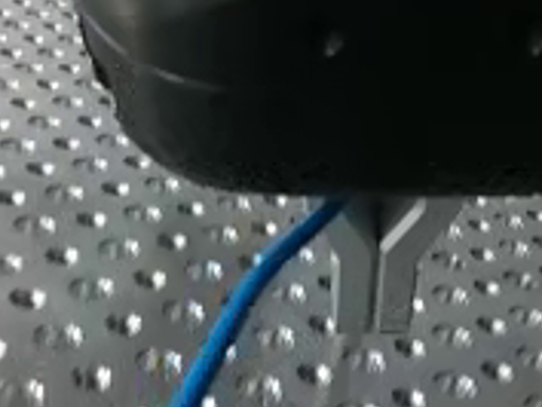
What's farther from the viewpoint: the spot at (466,322) or the spot at (96,87)?

The spot at (96,87)

What's farther from the viewpoint: the spot at (142,179) or the spot at (65,295)?

The spot at (142,179)

What's farther from the viewpoint: the spot at (47,169) or the spot at (130,402)?

The spot at (47,169)

In this picture, how far from the camera is the spot at (47,206)?

About 22.7 cm

What's the straight distance from the spot at (65,295) over to the spot at (47,206)?

About 4.0 cm

Taking depth into account, what's the distance between the spot at (130,402) and the spot at (96,87)?

About 16.4 cm

